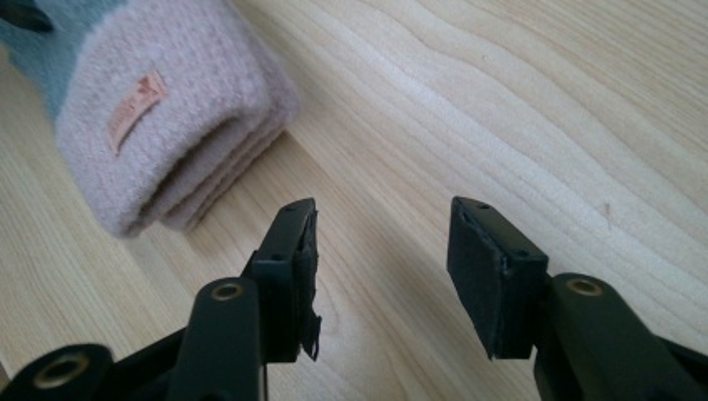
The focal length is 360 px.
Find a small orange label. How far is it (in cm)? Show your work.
Location: (149, 91)
Endpoints: (109, 140), (159, 77)
Size in the image = √((159 - 109)² + (140 - 77)²) = 80 px
Real size ≈ 2.8 cm
Distance from the camera = focal length × real size / size in the image = 360 × 2.8 / 80 = 12.6 cm
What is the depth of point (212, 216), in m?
0.15
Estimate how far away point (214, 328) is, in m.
0.06
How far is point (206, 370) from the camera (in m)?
0.05
